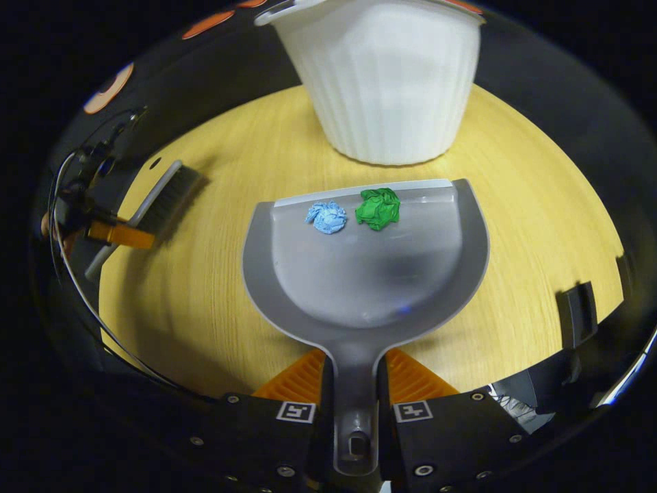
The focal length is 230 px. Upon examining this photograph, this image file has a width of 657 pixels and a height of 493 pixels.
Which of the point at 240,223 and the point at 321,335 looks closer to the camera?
the point at 321,335

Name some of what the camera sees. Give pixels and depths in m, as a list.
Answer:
- dustpan [363, 267]: 0.184 m
- blue paper wad [326, 217]: 0.196 m
- desktop [524, 226]: 0.169 m
- green paper wad [378, 208]: 0.180 m

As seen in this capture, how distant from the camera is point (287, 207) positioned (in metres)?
0.215

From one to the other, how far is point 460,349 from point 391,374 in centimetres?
9.6

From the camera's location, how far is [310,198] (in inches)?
8.17

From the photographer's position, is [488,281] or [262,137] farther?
[262,137]

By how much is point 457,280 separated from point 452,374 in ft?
0.313

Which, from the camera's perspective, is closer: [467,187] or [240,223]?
[467,187]

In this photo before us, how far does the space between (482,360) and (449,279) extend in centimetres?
9.4

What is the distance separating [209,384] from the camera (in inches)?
6.98

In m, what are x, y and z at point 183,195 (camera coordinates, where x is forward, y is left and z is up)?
(0.260, 0.210, 0.084)

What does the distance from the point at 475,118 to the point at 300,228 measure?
357mm

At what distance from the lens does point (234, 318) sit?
0.203 m

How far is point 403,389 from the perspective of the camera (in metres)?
0.079

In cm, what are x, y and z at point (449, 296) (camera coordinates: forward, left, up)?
(14.1, -8.9, -4.2)

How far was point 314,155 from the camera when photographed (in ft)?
0.867

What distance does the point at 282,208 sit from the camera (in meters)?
0.216

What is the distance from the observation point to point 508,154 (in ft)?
0.685
